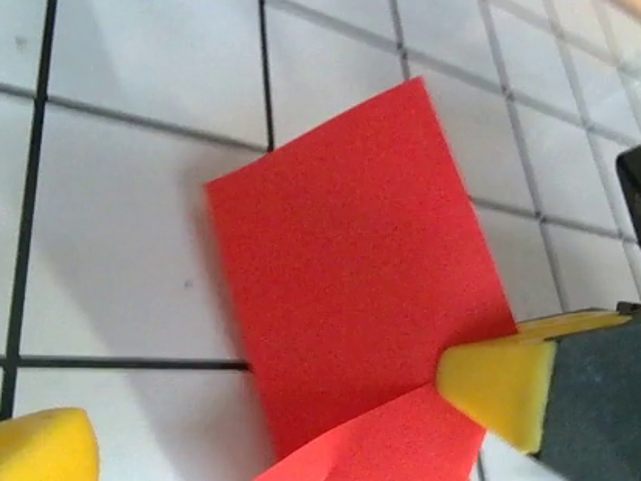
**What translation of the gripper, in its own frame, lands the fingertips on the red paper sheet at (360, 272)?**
left 0.3 centimeters, down 3.7 centimeters, forward 11.0 centimeters

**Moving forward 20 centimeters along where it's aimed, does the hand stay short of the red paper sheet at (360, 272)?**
no

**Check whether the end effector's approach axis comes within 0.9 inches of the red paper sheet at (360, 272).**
no

